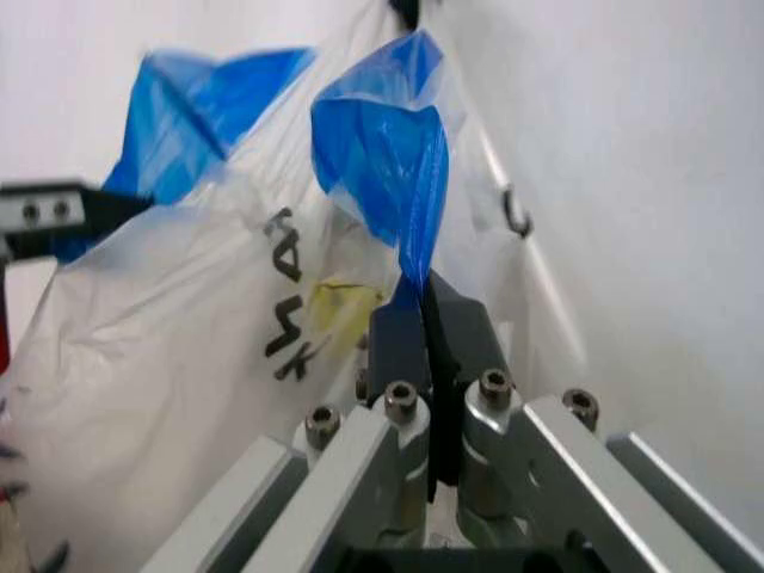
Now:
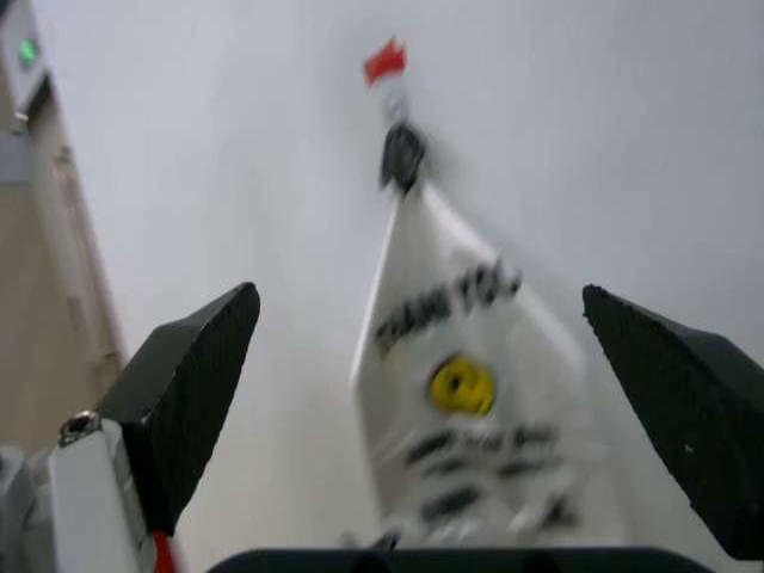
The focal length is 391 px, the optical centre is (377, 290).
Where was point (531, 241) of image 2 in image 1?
[546, 204]
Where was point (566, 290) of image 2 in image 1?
[568, 281]
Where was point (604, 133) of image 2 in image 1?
[678, 110]
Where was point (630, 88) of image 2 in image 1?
[731, 68]
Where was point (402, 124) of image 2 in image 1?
out of view
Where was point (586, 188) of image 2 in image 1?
[633, 169]
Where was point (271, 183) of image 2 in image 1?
out of view
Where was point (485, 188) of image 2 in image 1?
[511, 110]
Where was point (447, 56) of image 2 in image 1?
out of view
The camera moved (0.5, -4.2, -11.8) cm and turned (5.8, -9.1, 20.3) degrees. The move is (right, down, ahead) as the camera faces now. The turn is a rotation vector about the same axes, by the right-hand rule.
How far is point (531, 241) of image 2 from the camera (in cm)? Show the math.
Same point in image 1: (546, 204)
Lens distortion: small, but non-square pixels can throw off triangulation
Estimated depth: about 45.3 cm
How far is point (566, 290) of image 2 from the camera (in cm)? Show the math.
Same point in image 1: (568, 281)
Lens distortion: small
Corrected for the turn = (568, 281) rotated by (-5.8, 9.1, -20.3) degrees = (640, 238)
Disparity in x = 640 - 566 = 74 px
Pixels from centre = 640 - 377 = 263 px
Depth = (focal length * move right - pixels from centre * move ahead) / disparity = (391 * 0.5 - 263 * (-11.8)) / 74 = (195.5 - (-3103.4)) / 74 = 3298.9 / 74 = 44.6 cm
